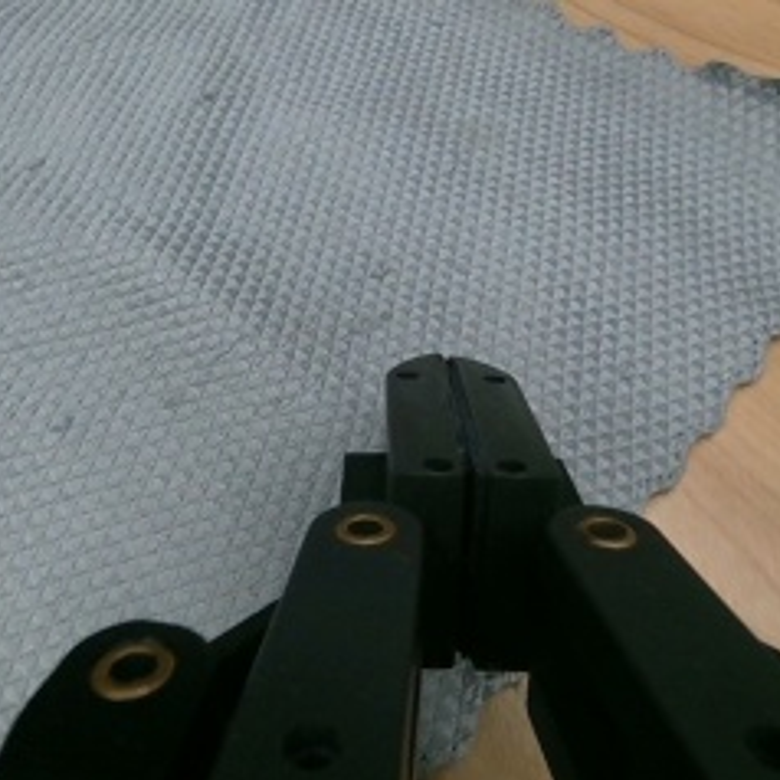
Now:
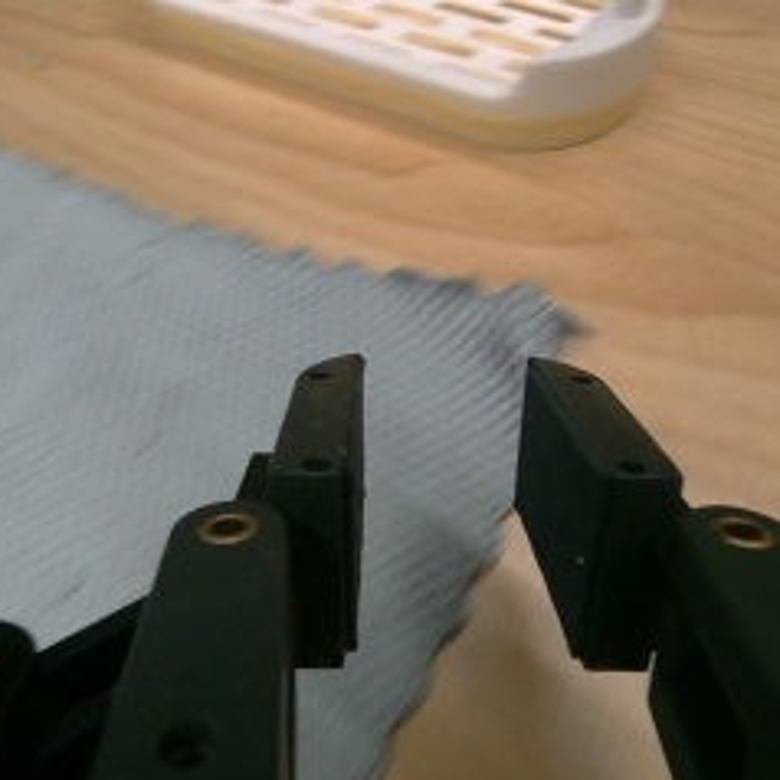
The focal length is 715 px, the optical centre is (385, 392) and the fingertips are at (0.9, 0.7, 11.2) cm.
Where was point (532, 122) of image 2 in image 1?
out of view
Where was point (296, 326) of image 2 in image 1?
[605, 97]
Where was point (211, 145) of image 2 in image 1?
out of view
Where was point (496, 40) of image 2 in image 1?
out of view
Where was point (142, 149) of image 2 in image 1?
out of view
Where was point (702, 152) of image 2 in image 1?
out of view
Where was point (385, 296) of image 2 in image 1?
[697, 86]
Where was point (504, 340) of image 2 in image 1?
out of view
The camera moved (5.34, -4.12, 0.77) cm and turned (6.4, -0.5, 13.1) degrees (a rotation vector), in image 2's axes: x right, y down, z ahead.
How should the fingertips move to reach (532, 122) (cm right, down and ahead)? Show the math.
Match in image 1: out of view, so can't triangulate
Depth ≈ 17.7 cm
Right of the camera = (x − centre x) × depth ÷ focal length = (532 − 385) × 17.7 ÷ 715 = 3.6 cm
Down from the camera = (y − centre y) × depth ÷ focal length = (122 − 392) × 17.7 ÷ 715 = -6.7 cm
Offset = (right, down, depth) − fingertips = (3.6, -6.7, 17.7) − (0.9, 0.7, 11.2) = (2.7, -7.4, 6.5) cm
Between the fingers? no
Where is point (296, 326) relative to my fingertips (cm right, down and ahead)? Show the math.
Match in image 1: (605, 97)
Lens distortion: small
With the camera's turn undone = (605, 97) rotated by (-6.4, 0.5, -13.1) degrees = (542, 145)
Disparity in x = 542 − 296 = 246 px
Pixels from centre = 542 − 385 = 157 px
Depth = (focal length × move right − pixels from centre × move ahead) ÷ disparity = (715 × 5.34 − 157 × 0.77) ÷ 246 = (3818.1 − 120.89) ÷ 246 = 3697.21 ÷ 246 = 15.0 cm
Right of the camera = (x − centre x) × depth ÷ focal length = (296 − 385) × 15.0 ÷ 715 = -1.9 cm
Down from the camera = (y − centre y) × depth ÷ focal length = (326 − 392) × 15.0 ÷ 715 = -1.4 cm
Offset = (right, down, depth) − fingertips = (-1.9, -1.4, 15.0) − (0.9, 0.7, 11.2) = (-2.8, -2.1, 3.8) cm
Between the fingers? no
